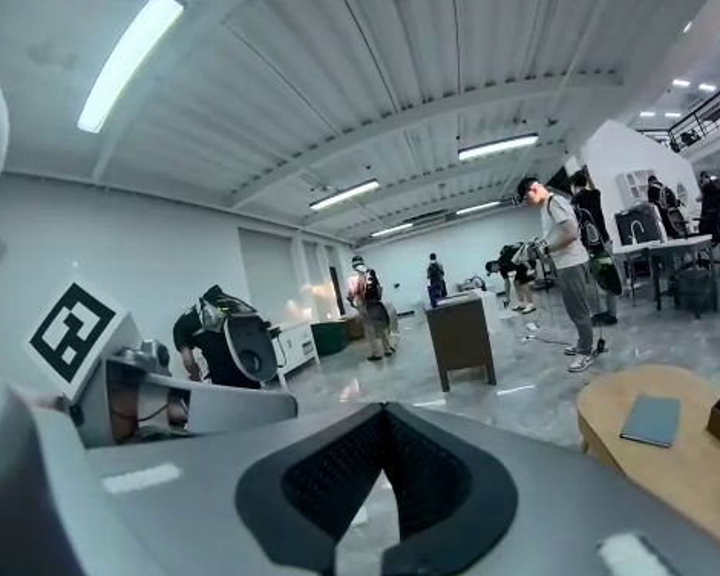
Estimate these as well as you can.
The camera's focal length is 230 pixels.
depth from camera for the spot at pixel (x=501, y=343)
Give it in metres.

2.423 metres.

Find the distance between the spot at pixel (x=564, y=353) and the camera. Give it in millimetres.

1611 millimetres.

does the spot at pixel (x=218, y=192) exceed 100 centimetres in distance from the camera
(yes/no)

Yes.

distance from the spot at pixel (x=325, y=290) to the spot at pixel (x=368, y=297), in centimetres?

179.9 centimetres.

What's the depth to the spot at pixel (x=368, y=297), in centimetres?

292.2 centimetres.

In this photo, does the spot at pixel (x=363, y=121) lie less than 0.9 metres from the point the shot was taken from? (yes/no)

No.

